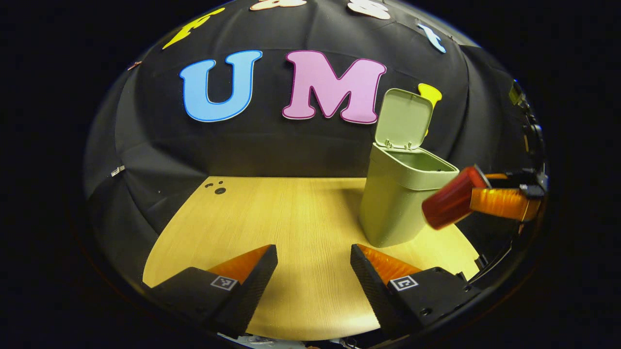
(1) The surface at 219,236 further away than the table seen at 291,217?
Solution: no
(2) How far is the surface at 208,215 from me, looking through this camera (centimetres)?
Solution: Close to 42.9 centimetres.
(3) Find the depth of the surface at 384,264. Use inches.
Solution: It's roughly 3.7 inches from the lens.
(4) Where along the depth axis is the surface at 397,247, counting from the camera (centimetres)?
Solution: About 34.6 centimetres.
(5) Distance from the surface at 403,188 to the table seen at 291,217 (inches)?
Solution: It comes to 13.2 inches.
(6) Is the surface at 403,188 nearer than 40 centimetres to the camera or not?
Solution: yes
